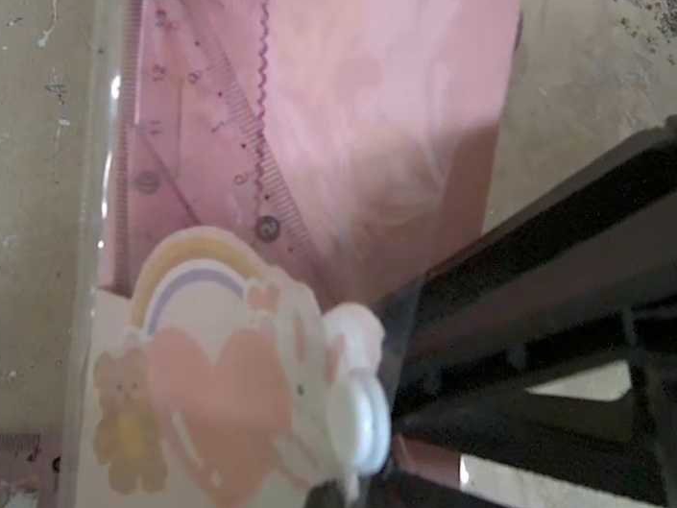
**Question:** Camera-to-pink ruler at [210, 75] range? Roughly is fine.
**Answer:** Its depth is about 109 millimetres.

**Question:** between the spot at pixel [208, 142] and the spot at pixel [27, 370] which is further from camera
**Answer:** My answer is the spot at pixel [27, 370].

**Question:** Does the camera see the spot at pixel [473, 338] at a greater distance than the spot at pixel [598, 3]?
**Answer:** no

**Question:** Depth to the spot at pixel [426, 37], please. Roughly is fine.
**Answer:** Estimated at 108 millimetres.

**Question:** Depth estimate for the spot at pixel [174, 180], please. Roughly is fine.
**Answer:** Close to 111 millimetres.

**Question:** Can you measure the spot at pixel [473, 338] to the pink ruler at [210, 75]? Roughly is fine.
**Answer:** About 60 millimetres, straight-line.

